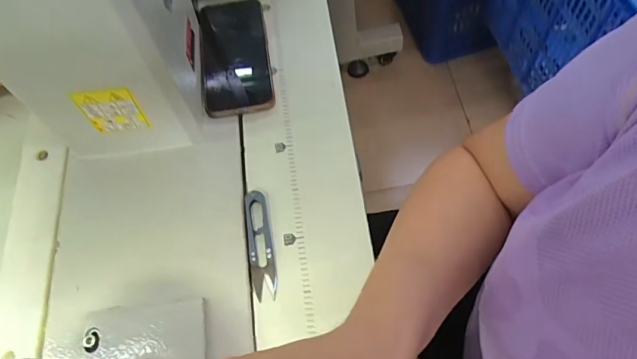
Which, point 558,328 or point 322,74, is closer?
point 558,328

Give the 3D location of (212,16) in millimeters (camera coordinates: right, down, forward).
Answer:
(-138, -213, 548)

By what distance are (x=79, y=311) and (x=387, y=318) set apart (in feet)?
0.952

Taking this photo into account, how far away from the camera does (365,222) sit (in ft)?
1.288

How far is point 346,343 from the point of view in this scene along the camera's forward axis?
199mm

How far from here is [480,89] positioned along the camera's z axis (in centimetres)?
125.9

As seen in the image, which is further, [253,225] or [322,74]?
[322,74]

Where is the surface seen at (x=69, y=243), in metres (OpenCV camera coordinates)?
(-0.236, 0.061, 0.396)

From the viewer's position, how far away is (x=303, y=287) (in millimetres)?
374

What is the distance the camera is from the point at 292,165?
42.6 cm

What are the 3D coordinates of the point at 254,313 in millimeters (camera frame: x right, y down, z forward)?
(-56, 118, 369)

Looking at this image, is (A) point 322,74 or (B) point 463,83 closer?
(A) point 322,74

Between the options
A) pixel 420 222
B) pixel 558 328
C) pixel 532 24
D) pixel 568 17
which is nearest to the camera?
pixel 558 328

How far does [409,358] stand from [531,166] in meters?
0.155

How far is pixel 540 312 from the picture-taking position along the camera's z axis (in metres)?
0.218

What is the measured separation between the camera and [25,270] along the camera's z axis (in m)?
0.393

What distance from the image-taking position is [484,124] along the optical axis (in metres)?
1.221

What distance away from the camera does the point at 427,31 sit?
1265 millimetres

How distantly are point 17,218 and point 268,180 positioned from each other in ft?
0.811

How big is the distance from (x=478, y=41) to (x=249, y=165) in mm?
1205

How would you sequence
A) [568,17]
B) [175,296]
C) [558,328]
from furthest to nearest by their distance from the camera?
[568,17], [175,296], [558,328]

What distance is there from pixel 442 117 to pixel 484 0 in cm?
35.0

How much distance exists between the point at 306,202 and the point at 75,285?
22.4 cm
